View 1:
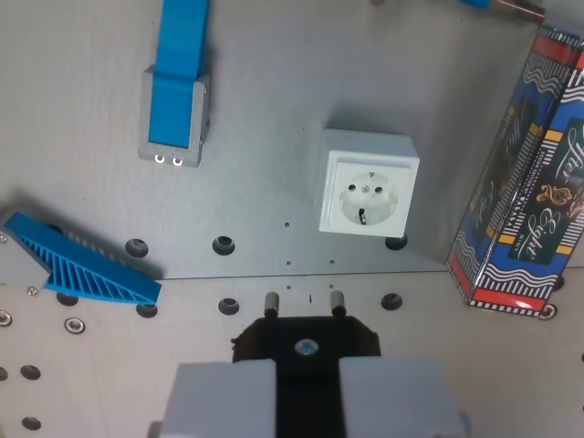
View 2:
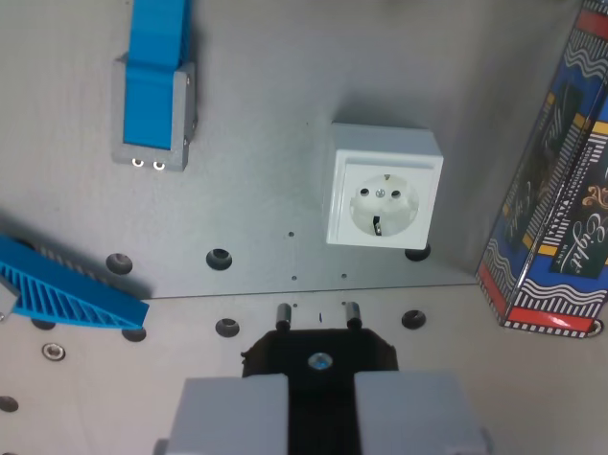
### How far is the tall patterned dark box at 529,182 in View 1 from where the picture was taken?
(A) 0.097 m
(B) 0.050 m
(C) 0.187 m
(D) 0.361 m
(D)

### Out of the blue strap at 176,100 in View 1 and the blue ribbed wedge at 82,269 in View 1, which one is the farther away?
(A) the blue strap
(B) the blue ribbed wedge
(B)

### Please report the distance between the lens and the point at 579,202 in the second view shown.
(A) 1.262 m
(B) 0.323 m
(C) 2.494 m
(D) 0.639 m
(B)

